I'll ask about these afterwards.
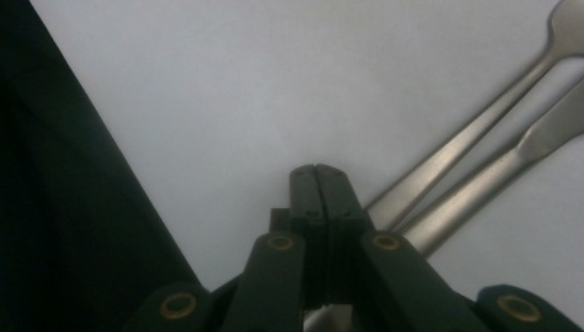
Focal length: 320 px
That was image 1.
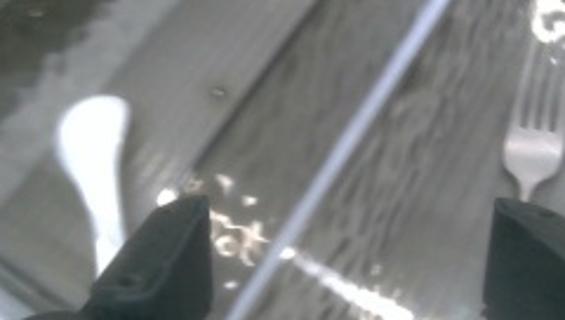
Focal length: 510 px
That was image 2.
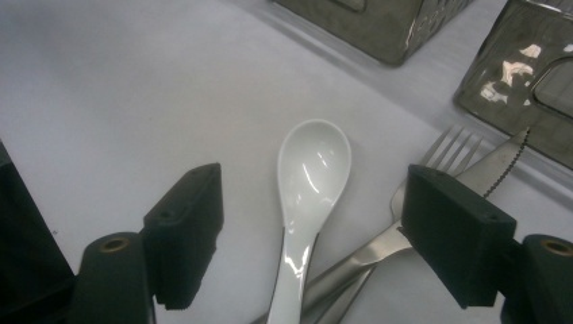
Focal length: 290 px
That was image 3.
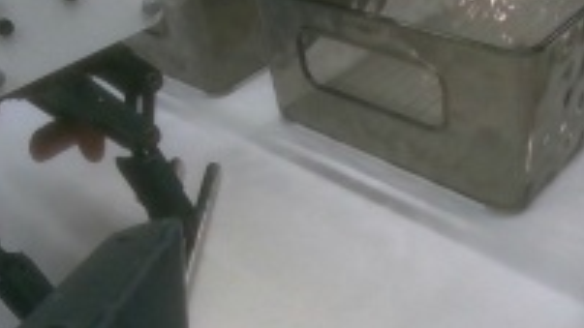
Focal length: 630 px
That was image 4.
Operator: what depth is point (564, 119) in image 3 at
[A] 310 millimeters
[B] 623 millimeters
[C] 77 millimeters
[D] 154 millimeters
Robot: [D]
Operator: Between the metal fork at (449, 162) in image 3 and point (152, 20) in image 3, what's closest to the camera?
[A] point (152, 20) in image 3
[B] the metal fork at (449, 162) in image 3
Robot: [B]
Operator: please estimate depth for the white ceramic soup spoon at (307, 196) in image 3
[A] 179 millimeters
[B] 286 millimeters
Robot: [A]
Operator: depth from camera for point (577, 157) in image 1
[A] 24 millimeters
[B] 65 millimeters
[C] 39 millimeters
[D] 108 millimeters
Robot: [D]
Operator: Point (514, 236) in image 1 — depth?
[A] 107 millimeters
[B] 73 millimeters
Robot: [A]
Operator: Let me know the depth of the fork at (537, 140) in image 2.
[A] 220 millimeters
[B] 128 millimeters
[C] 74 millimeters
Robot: [A]
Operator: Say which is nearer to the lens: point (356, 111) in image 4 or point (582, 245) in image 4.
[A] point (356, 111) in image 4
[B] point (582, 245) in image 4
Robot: [B]
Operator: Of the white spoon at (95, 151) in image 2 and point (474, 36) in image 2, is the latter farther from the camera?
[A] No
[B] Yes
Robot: [A]
